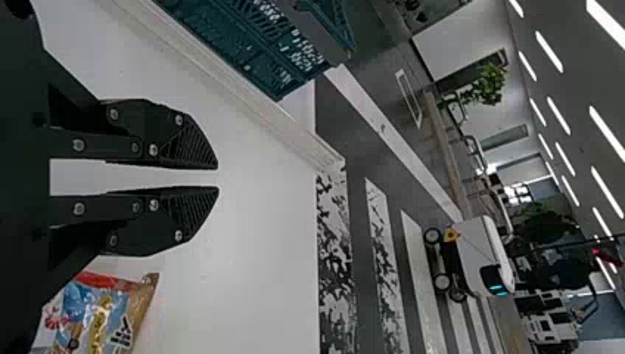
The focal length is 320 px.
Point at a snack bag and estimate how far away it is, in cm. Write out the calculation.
Pixel: (106, 301)
Edges: (62, 312), (143, 315)
Apparent size = √((143 - 62)² + (315 - 312)²) = 81 px
Real size ≈ 5.0 cm
Distance = focal length · real size / apparent size = 320 · 5.0 / 81 = 19.8 cm
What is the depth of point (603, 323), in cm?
932.0
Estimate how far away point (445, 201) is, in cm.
543.0
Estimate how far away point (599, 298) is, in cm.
963.1
